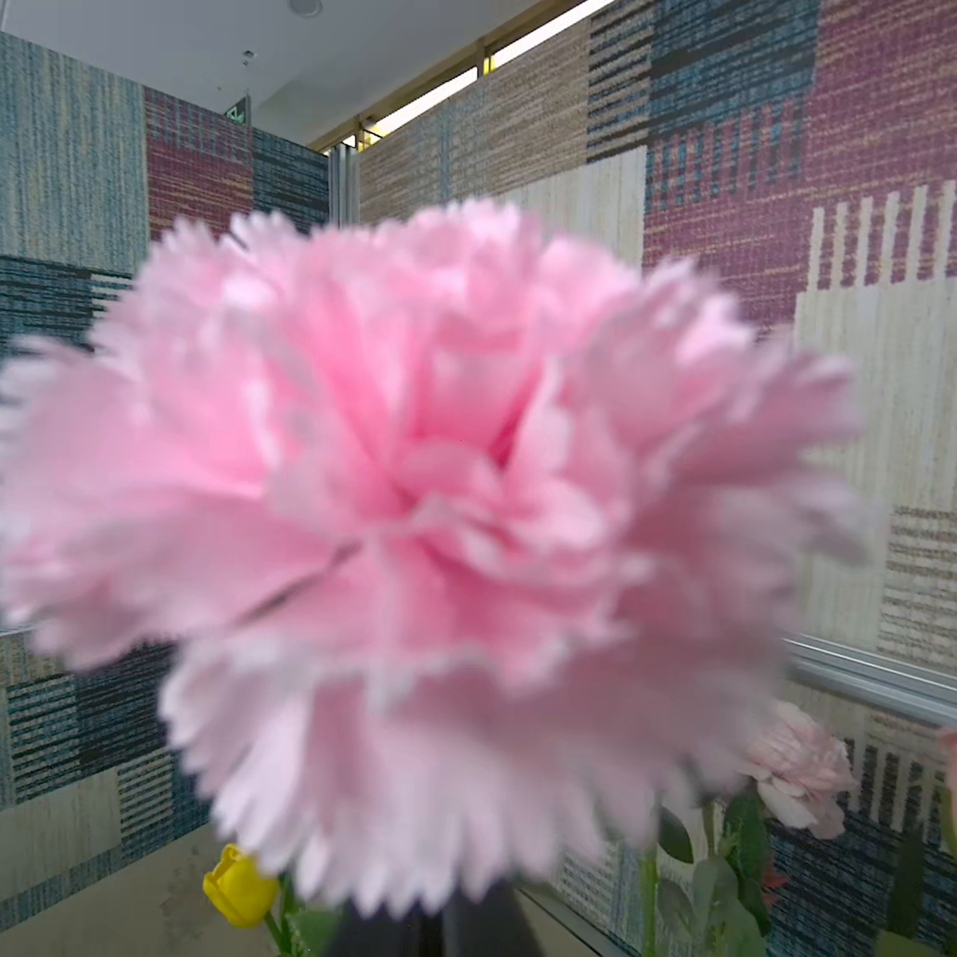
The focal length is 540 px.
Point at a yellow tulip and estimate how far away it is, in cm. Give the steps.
Pixel: (240, 892)
Opposite edges: (216, 867), (267, 913)
Span in pixels = √((267 - 216)² + (913 - 867)²) = 69 px
Real span ≈ 4.0 cm
Distance from the camera = focal length × real span / span in pixels = 540 × 4.0 / 69 = 31.3 cm
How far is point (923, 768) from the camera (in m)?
0.429
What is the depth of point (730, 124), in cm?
46.4
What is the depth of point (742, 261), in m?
0.471
